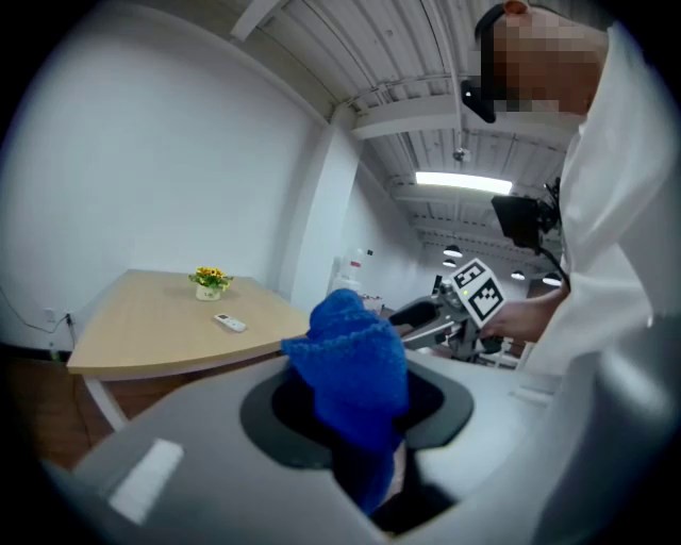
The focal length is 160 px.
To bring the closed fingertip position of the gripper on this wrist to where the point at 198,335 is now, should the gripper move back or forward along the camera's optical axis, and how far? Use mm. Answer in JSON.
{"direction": "forward", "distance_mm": 298}

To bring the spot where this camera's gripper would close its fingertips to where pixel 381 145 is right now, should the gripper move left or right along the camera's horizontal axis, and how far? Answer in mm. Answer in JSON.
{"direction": "right", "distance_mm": 585}

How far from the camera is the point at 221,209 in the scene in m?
1.001

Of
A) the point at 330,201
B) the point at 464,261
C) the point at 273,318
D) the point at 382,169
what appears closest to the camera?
the point at 273,318

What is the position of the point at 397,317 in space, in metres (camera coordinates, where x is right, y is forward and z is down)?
(0.111, 0.305, 0.098)

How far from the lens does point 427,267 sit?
4502mm

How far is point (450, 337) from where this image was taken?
0.235m

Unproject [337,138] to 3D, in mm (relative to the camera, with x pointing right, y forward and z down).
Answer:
(-46, 1418, -1367)

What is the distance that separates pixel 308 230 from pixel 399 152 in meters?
1.992

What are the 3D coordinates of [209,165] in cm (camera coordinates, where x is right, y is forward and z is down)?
(-95.3, 83.4, -74.2)

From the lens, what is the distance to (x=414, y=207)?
3.662 metres

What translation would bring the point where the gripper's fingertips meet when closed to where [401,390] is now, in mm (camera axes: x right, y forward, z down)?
(20, -47, 4)

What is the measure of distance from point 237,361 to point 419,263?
5022 mm

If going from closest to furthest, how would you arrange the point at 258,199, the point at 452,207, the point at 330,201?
the point at 258,199, the point at 330,201, the point at 452,207

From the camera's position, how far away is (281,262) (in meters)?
1.510

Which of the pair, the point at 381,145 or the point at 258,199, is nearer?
the point at 258,199

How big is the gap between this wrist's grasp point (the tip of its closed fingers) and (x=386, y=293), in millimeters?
3807

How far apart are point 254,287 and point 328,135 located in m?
1.662

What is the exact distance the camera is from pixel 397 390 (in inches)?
2.45

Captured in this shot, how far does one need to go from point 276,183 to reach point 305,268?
0.829 meters

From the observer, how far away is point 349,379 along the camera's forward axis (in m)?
0.062

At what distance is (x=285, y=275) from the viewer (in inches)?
58.37

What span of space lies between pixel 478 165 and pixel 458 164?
0.308m

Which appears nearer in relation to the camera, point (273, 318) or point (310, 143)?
point (273, 318)

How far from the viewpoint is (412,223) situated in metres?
4.149

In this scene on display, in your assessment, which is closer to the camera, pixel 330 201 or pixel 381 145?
pixel 330 201

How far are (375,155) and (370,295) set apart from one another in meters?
2.519
